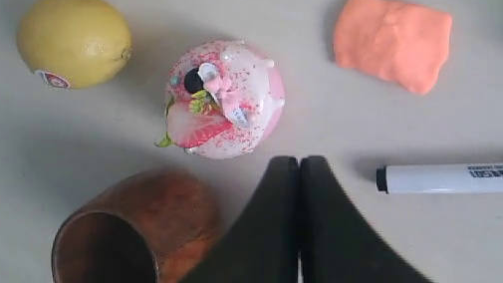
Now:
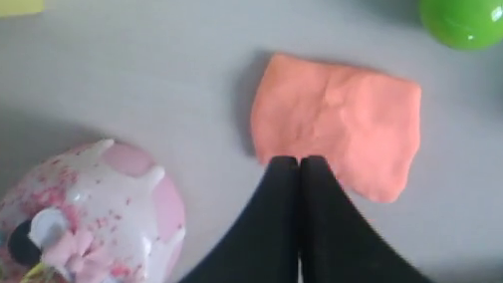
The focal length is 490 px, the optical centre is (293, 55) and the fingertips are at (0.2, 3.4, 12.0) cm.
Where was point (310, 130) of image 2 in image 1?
[372, 39]
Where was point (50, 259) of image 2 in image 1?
[208, 87]
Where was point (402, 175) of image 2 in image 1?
[434, 74]
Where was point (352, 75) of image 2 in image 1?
[404, 6]
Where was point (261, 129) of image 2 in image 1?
[340, 39]
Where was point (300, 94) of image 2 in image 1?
[368, 16]
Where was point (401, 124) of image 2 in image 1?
[436, 39]
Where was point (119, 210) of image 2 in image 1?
[248, 69]
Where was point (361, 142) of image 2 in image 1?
[406, 49]
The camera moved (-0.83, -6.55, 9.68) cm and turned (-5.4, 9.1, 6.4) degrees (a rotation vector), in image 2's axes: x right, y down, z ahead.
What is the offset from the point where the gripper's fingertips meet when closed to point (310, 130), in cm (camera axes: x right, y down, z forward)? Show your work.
Match in image 1: (372, 39)
Lens distortion: small
Without the rotation = (372, 39) rotated by (5.4, -9.1, -6.4) degrees = (289, -11)
Parallax in y = -11 - 130 = -141 px
Pixels from centre = -11 - 55 = -66 px
Depth = (focal length * move down - pixels from centre * move ahead) / parallax = (490 * (-6.55) - (-66) * 9.68) / (-141) = (-3209.5 - (-638.88)) / (-141) = -2570.62 / (-141) = 18.2 cm
Right of the camera = (x - centre x) * depth / focal length = (310 - 293) * 18.2 / 490 = 0.6 cm
Down from the camera = (y - centre y) * depth / focal length = (130 - 55) * 18.2 / 490 = 2.8 cm
Offset = (right, down, depth) - fingertips = (0.6, 2.8, 18.2) - (0.2, 3.4, 12.0) = (0.4, -0.6, 6.2) cm
Would the fingertips close on that exact spot? no
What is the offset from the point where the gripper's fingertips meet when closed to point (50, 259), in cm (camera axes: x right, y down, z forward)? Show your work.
Match in image 1: (208, 87)
Lens distortion: small
Without the rotation = (208, 87) rotated by (5.4, -9.1, -6.4) degrees = (127, 55)
Parallax in y = 55 - 259 = -204 px
Pixels from centre = 55 - 55 = 0 px
Depth = (focal length * move down - pixels from centre * move ahead) / parallax = (490 * (-6.55) - 0 * 9.68) / (-204) = (-3209.5 - 0) / (-204) = -3209.5 / (-204) = 15.7 cm
Right of the camera ~ -7.7 cm
Down from the camera ~ 6.4 cm
Offset = (right, down, depth) - fingertips = (-7.7, 6.4, 15.7) - (0.2, 3.4, 12.0) = (-7.9, 3.0, 3.7) cm
Would the fingertips close on that exact spot? no
